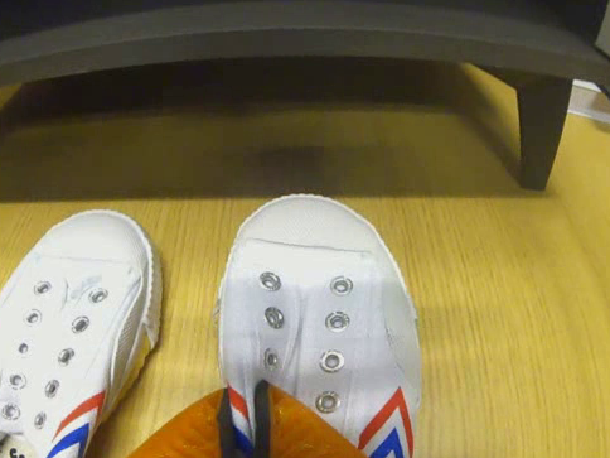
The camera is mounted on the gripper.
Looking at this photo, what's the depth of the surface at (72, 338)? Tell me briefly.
It's about 13.8 centimeters away.
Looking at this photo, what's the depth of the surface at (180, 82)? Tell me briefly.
It's about 32.6 centimeters away.
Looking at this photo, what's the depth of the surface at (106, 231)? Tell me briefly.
It's about 18.3 centimeters away.
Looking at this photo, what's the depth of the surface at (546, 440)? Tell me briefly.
It's about 14.8 centimeters away.
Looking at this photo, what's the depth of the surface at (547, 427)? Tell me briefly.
It's about 15.3 centimeters away.
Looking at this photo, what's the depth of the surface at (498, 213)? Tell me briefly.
It's about 24.0 centimeters away.
